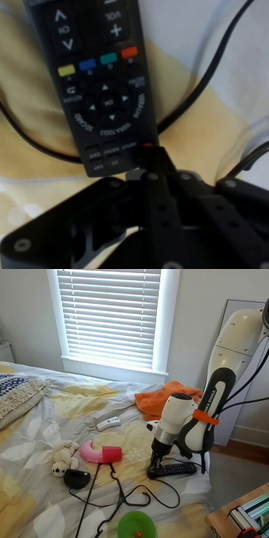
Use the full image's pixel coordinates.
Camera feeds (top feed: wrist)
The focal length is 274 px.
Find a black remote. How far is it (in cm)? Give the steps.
Position in the image: (107, 119)
Opposite edges: (55, 89), (148, 74)
Size in the image = √((148 - 55)² + (89 - 74)²) = 94 px
Physical size ≈ 4.8 cm
Depth = focal length × physical size / size in the image = 274 × 4.8 / 94 = 14.0 cm
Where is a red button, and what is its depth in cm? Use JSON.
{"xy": [148, 146], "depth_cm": 16.4}
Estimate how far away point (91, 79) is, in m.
0.14
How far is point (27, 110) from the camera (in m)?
0.16
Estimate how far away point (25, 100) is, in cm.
15.3
